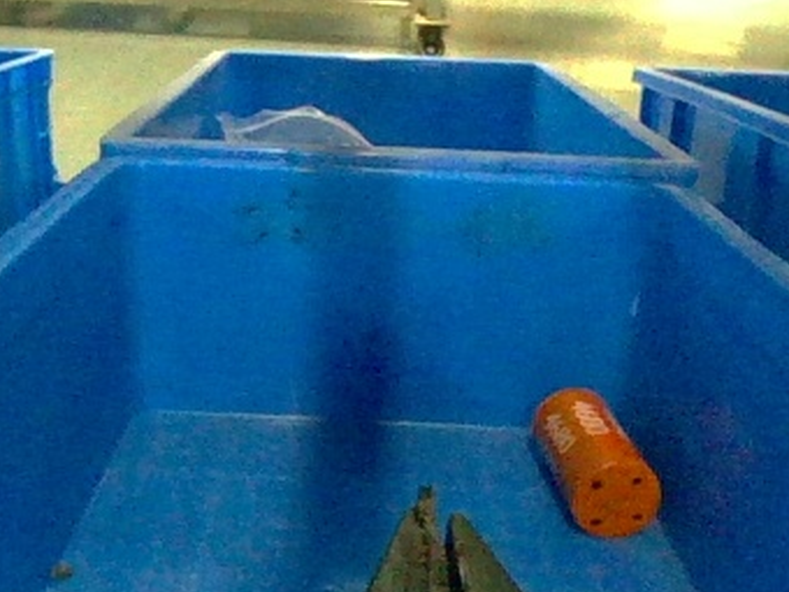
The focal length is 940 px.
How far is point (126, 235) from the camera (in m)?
0.518
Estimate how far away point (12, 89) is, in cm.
85.8
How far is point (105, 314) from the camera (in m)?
0.489
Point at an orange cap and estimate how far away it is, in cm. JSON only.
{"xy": [597, 460], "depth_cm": 45.0}
